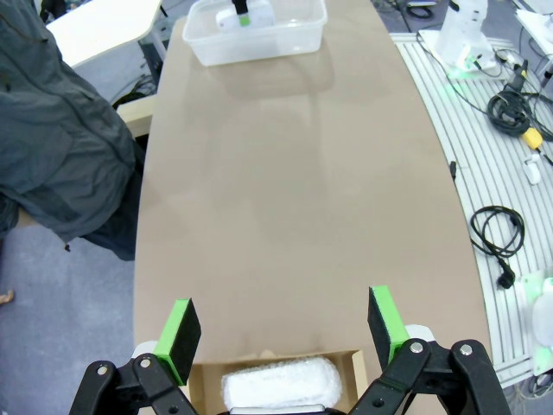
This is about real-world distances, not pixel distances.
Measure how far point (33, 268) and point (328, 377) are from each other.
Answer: 2084 millimeters
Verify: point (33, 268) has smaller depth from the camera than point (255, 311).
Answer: Nope
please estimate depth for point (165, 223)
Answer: 555 millimeters
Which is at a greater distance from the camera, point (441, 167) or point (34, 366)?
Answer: Point (34, 366)
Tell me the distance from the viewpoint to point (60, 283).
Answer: 1525 millimeters
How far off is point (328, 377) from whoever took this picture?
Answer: 350 millimeters
